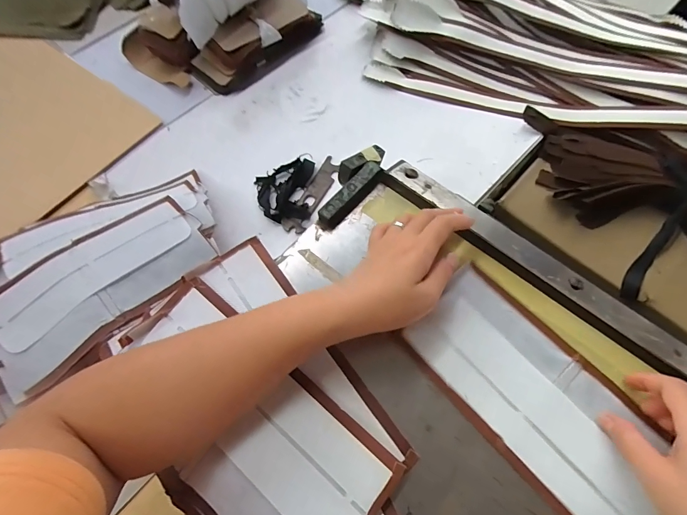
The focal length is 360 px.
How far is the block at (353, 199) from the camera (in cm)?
35.7
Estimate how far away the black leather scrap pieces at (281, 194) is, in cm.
50.5
